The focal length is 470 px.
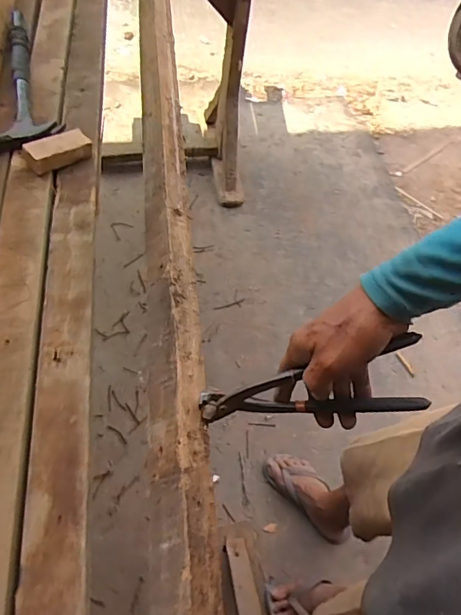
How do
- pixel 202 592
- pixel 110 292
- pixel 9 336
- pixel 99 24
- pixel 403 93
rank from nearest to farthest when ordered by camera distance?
pixel 202 592, pixel 9 336, pixel 99 24, pixel 110 292, pixel 403 93

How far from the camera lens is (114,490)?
1182 millimetres

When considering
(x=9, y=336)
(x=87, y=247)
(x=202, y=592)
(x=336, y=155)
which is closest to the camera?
(x=202, y=592)

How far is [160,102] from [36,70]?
0.770ft

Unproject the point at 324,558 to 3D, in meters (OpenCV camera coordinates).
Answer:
(0.221, 0.589, 1.110)

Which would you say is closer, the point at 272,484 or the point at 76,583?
the point at 76,583

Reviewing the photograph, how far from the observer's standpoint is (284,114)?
210.7 centimetres

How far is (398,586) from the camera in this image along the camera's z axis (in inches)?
16.33

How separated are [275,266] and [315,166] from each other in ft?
1.919

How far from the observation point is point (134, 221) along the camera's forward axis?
169.5 cm

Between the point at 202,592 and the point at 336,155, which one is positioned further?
the point at 336,155

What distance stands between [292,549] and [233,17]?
1.479 metres

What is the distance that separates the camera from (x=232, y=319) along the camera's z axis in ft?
4.845

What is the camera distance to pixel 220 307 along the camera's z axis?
1.491 metres

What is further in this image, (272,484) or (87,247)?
(272,484)

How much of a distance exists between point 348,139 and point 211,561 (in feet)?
6.429

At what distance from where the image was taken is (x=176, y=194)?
25.26 inches

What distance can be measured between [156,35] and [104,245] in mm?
813

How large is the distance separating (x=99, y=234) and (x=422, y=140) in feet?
4.880

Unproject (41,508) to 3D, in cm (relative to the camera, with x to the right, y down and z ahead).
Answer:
(-18.1, 19.2, 45.2)

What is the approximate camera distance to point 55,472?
18.38 inches

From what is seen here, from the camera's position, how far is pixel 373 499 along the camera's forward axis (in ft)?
2.176

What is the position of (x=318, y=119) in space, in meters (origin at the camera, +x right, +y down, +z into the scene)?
(0.391, -0.836, 2.099)
